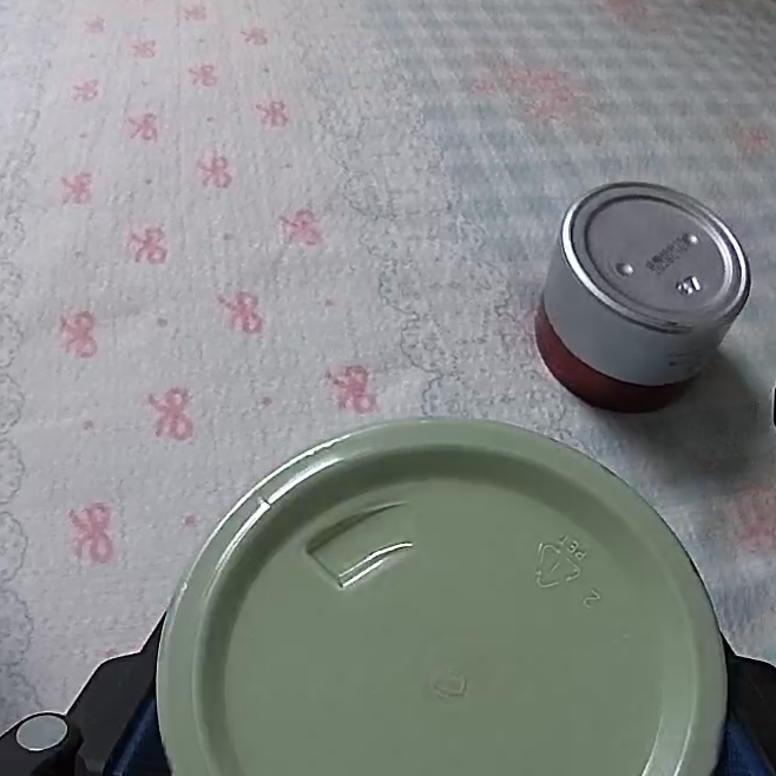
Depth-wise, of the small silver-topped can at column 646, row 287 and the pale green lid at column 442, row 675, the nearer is the pale green lid.
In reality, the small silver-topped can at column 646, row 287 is 1.9 in wide.
